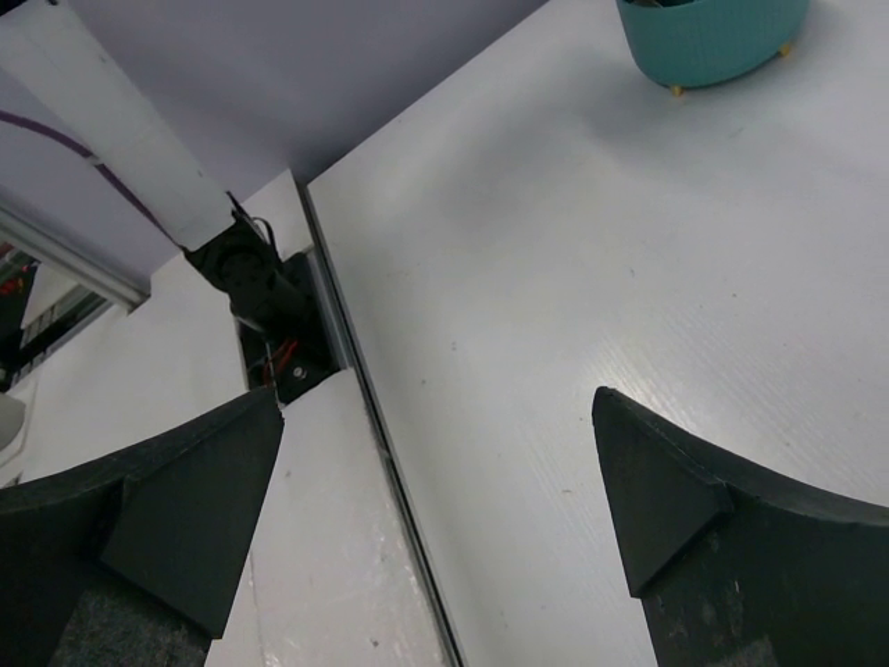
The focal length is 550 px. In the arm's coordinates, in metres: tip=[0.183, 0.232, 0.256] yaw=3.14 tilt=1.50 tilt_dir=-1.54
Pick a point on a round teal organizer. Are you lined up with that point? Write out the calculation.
Round teal organizer: at (699, 42)
Where the gripper would land if lowered vertically: (631, 571)
Error right in the picture ~ 0.138 m
Error up in the picture ~ 0.368 m
Picture right, in the arm's axes = (cos(yaw), sin(yaw)) = (cos(3.14), sin(3.14)) = (-1.000, 0.002)
Picture up, in the arm's axes = (-sin(yaw), cos(yaw)) = (-0.002, -1.000)
Move = error right * picture right + error up * picture up = 0.138 * (-1.000, 0.002) + 0.368 * (-0.002, -1.000) = (-0.139, -0.368) m
New position = tip + move = (0.183, 0.232) + (-0.139, -0.368) = (0.044, -0.136) m
Length of the move = sqrt((-0.139)**2 + (-0.368)**2) = 0.393 m
Lined up (within 0.02 m)? 0.393 >= 0.02, so no
